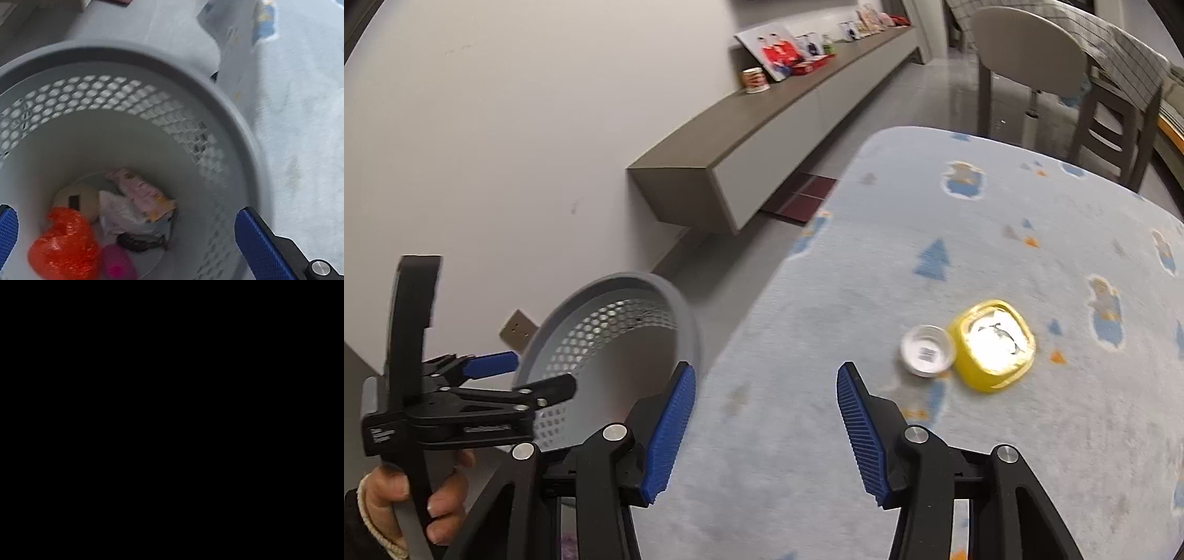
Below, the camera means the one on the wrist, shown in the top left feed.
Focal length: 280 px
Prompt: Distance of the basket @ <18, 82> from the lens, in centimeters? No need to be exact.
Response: 21 cm.

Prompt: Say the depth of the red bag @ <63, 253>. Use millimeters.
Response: 295 mm.

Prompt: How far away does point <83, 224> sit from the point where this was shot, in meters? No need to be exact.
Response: 0.34 m.

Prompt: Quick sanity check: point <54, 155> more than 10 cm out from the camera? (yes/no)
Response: Yes.

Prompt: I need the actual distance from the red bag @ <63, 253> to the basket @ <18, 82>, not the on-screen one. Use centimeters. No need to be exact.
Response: 21 cm.

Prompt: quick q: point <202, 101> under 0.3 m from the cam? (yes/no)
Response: Yes.

